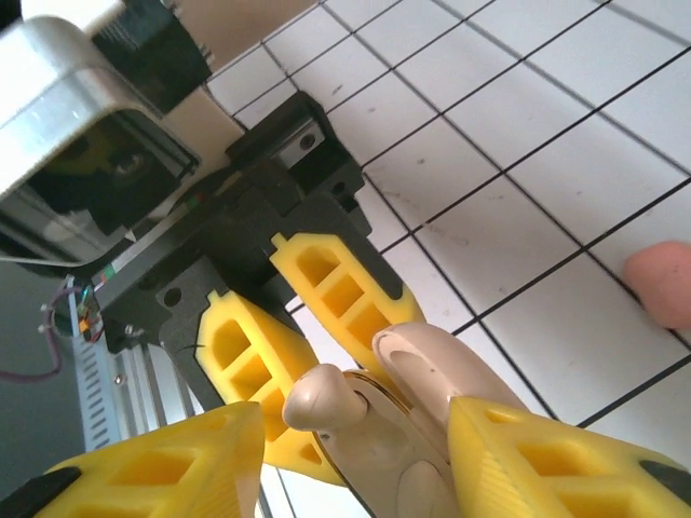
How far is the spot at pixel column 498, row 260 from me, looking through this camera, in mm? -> Roughly 352 mm.
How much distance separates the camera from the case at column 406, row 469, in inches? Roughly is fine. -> The depth is 4 in.
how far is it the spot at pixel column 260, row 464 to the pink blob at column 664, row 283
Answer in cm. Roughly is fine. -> They're about 31 cm apart.
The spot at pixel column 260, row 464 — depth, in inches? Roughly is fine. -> 4 in or so.
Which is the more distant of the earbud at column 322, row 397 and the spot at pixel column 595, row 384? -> The spot at pixel column 595, row 384 is farther.
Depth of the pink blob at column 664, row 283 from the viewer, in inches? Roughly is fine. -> Around 11 in.
